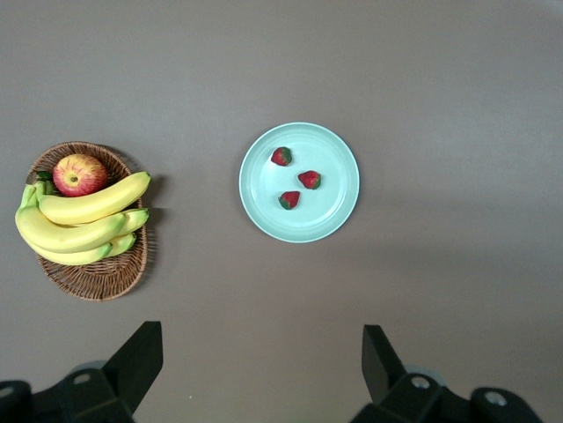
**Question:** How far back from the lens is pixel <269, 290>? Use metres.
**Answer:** 0.622 metres

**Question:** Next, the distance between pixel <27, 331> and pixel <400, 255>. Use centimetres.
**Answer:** 72.9 centimetres

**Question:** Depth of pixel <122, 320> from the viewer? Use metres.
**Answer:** 0.649 metres

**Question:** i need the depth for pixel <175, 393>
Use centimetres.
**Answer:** 67.0 centimetres

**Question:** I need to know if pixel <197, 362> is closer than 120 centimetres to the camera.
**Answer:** yes

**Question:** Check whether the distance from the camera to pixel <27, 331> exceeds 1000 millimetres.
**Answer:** no

